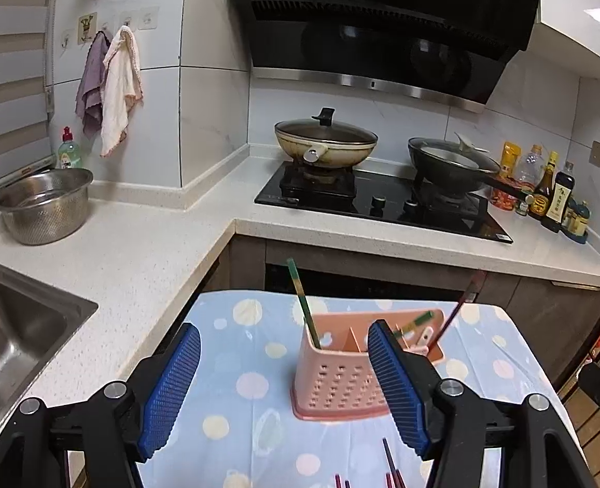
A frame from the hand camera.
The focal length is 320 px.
| camera range gap point (109,163) over the desk at (229,402) | 34.5 centimetres |
| point (198,405) or point (276,252) farther away | point (276,252) |
| point (281,167) depth estimate | 111.8 centimetres |
| point (176,31) z distance from camera | 55.8 centimetres |
| point (464,69) or point (155,63) nearer camera | point (155,63) |
| direct distance the desk at (229,402)–point (109,163) | 69.3 centimetres |
| straight-line distance point (276,252) to point (281,167) | 44.3 centimetres |
